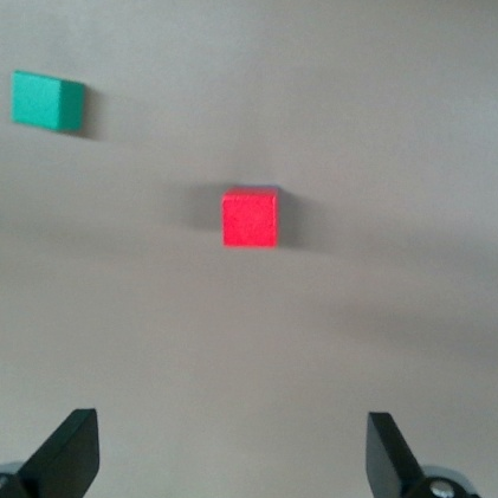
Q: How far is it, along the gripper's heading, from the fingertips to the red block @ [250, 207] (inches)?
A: Approximately 10.5 inches.
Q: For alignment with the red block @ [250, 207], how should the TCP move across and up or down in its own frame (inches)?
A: Left: 0.1 inches, then up: 3.0 inches.
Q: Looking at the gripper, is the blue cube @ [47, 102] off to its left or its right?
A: Left.
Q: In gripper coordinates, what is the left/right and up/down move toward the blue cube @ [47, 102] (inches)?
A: Left: 7.9 inches, then up: 7.0 inches.
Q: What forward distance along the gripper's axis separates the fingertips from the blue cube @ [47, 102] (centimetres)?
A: Approximately 30.4 centimetres.
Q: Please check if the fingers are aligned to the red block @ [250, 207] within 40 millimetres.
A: No.
